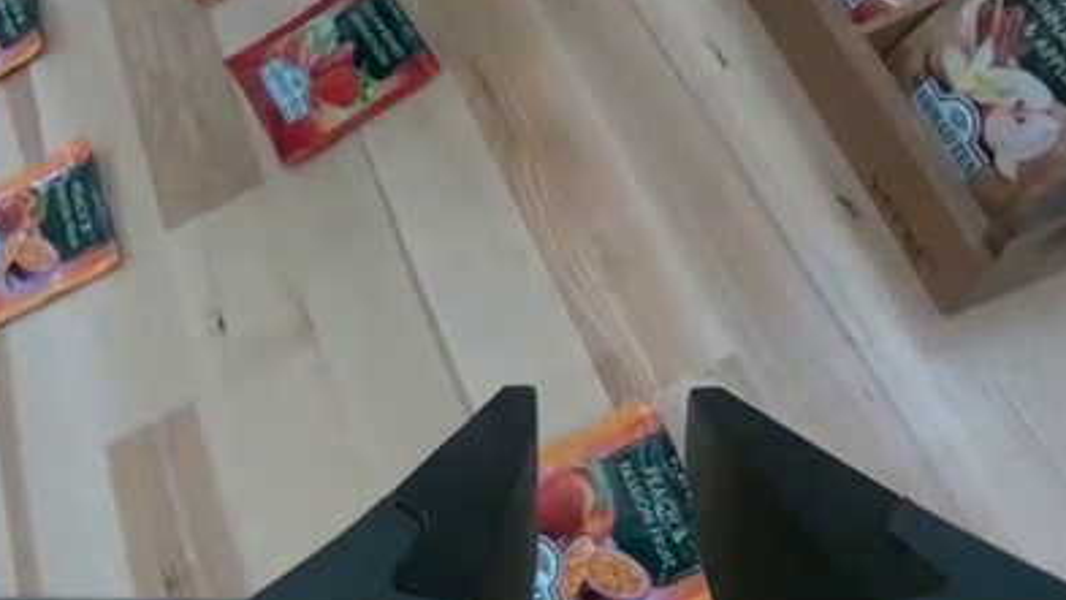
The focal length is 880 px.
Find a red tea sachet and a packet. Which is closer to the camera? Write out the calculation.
Red tea sachet: at (343, 61), depth ≈ 36.5 cm
Packet: at (619, 585), depth ≈ 26.7 cm
Comparison: 26.7 < 36.5
Answer: packet
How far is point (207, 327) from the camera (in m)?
0.34
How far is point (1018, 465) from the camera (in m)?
0.26
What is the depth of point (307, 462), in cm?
30.6
